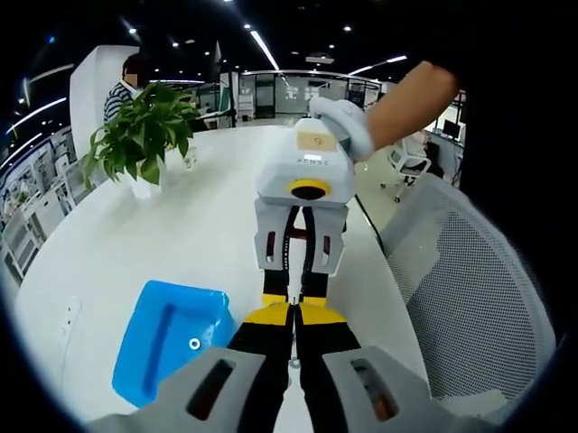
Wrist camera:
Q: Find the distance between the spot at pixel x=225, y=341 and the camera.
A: 6.7 inches.
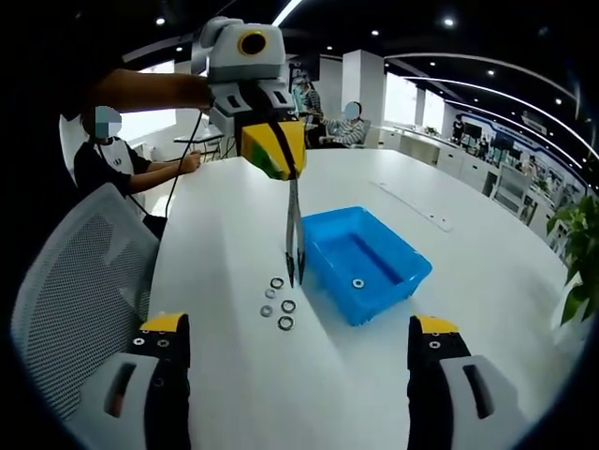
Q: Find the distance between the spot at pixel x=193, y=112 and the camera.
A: 126.2 inches.
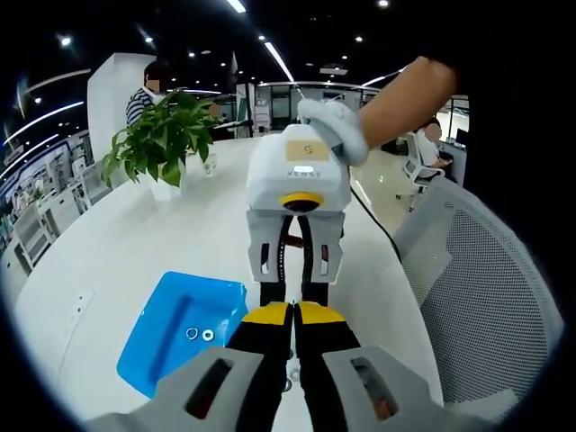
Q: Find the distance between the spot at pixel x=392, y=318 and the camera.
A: 8.0 inches.
